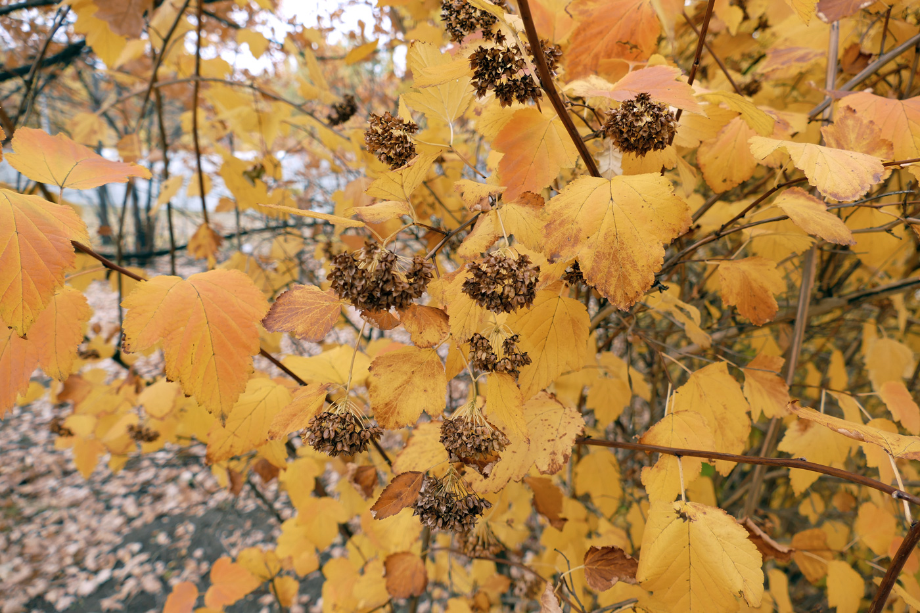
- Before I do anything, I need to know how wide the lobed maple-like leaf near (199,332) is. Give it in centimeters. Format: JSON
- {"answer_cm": 5.6}
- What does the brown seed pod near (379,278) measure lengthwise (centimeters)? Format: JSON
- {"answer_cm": 3.6}
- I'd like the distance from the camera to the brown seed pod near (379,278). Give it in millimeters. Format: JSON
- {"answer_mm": 183}
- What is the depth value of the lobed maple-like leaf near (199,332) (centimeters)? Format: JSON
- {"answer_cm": 21.4}
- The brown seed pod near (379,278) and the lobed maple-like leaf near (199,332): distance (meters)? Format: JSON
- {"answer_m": 0.085}
